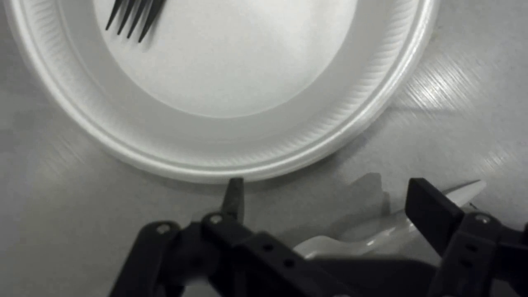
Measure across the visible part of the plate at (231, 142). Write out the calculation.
Real size ≈ 17.6 cm
Edges: (48, 91), (399, 91)
Size in the image = 399 − 48 = 351 px
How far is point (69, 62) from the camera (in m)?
0.16
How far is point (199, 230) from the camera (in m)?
0.11
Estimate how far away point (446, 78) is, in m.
0.18
